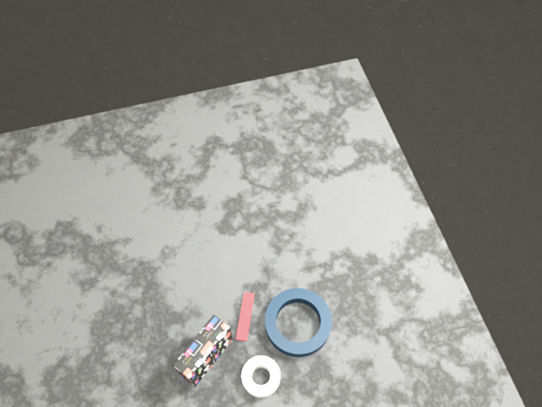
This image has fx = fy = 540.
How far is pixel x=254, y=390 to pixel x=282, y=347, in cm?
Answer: 8.1 cm
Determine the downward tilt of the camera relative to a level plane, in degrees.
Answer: 61 deg
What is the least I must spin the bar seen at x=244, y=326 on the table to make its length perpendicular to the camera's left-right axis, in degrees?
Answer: 8 deg
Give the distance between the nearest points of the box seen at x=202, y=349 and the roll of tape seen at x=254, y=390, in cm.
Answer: 4.6 cm
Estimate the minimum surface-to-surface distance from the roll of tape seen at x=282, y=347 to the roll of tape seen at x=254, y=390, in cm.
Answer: 2.2 cm
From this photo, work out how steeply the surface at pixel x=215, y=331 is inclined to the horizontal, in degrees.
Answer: 0 deg
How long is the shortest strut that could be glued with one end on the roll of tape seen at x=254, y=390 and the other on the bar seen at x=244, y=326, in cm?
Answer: 3.4 cm
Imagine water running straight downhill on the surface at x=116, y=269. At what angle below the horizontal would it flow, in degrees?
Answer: 0 deg
